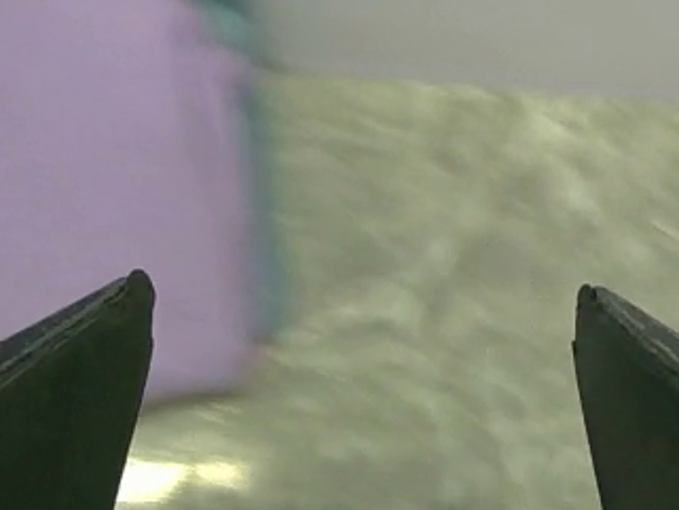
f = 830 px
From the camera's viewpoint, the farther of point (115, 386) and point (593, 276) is point (593, 276).
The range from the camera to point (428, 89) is 21.5 inches.
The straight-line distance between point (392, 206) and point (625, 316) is 15.7 inches.
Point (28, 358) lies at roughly 4.2 inches from the camera.
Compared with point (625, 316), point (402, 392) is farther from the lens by 14.4 inches.
